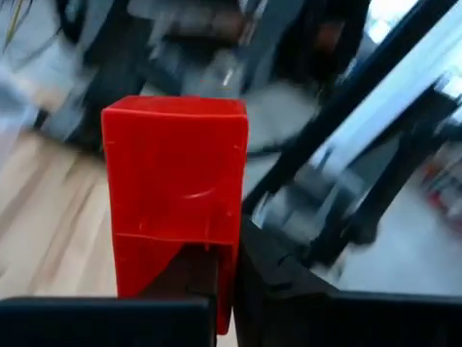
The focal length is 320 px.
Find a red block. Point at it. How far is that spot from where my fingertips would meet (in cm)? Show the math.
Where the fingertips would meet: pixel (216, 229), depth ≈ 11.0 cm
Red block: pixel (175, 137), depth ≈ 7.5 cm
Ahead = object depth - fingertip depth = 7.5 - 11.0 = -3.5 cm
Right of the fingertips ≈ -1.3 cm
Down from the fingertips ≈ -2.8 cm
Distance = √(ahead² + right² + down²) = √((-3.5)² + (-1.3)² + (-2.8)²) = 4.7 cm
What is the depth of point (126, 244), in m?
0.086
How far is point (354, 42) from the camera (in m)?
0.179
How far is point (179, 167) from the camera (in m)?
0.078
